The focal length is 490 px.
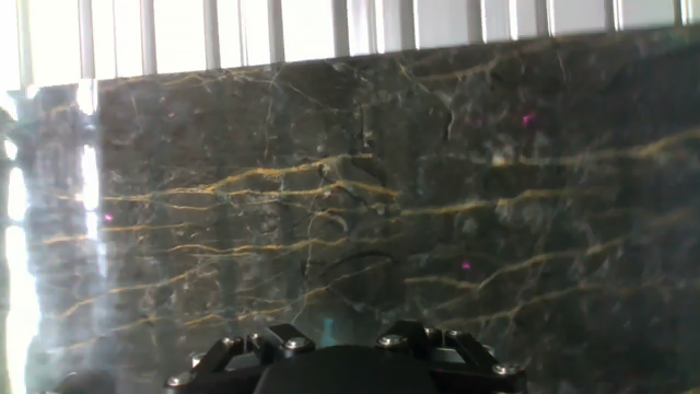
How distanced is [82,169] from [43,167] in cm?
2.6

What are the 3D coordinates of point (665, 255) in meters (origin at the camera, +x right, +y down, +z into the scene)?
(0.181, 0.037, 0.288)

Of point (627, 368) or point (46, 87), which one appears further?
point (46, 87)

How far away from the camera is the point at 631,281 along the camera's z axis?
0.289 m

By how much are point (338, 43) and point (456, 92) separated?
0.078 metres

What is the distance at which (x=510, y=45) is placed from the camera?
0.970 ft

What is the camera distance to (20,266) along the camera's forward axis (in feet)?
1.023

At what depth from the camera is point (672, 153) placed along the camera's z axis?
0.289 metres

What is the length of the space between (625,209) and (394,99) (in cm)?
15.0

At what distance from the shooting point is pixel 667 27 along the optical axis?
0.957 ft

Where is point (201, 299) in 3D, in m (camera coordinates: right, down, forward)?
(-0.093, 0.066, 0.304)

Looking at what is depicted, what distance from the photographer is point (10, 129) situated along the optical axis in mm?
312

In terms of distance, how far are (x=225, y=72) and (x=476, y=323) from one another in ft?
0.703

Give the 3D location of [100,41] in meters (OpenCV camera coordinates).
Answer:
(-0.159, -0.095, 0.311)

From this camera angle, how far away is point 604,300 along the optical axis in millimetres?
290

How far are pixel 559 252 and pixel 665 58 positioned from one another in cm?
13.0

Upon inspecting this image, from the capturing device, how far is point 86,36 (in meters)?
0.312

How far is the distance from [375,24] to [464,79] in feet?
0.208

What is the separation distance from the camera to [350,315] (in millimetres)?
299
